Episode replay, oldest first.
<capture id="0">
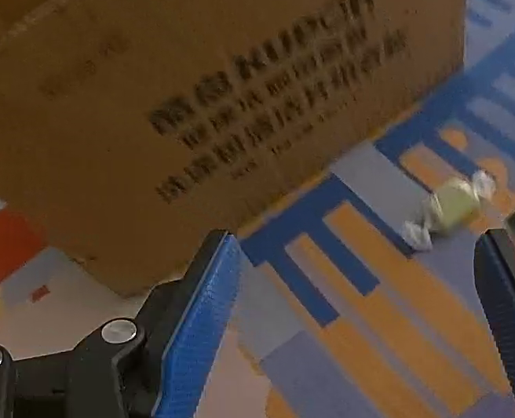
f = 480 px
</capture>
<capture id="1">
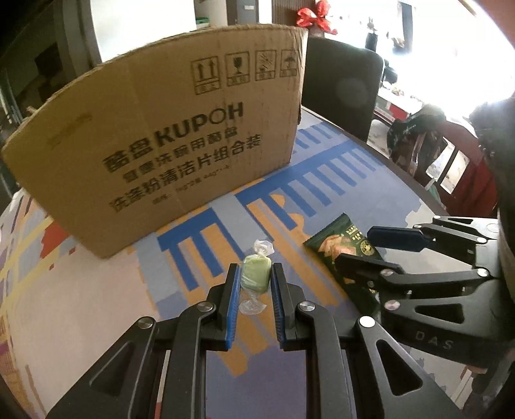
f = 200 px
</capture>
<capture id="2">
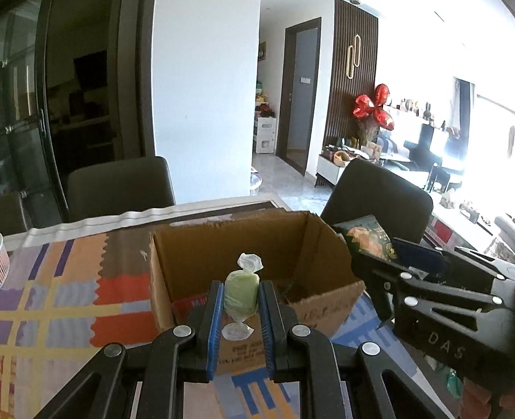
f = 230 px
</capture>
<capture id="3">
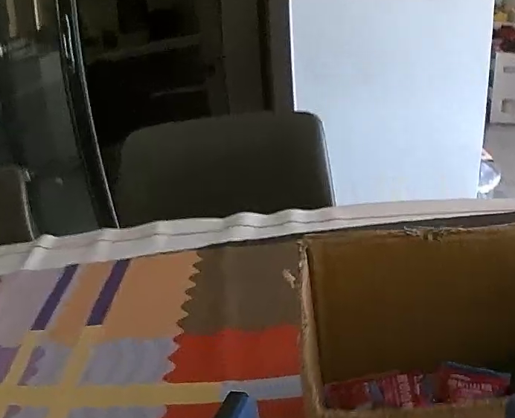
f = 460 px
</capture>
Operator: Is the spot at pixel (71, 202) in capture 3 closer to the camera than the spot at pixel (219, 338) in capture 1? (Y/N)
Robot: N.
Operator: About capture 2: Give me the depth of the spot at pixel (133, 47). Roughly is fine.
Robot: 95cm.
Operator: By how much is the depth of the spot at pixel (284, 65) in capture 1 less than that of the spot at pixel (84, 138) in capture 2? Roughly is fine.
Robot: 231cm.
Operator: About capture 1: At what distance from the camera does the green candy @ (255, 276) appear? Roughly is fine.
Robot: 12cm.
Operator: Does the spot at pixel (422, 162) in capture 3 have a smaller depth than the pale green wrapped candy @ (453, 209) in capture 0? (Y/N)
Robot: N.
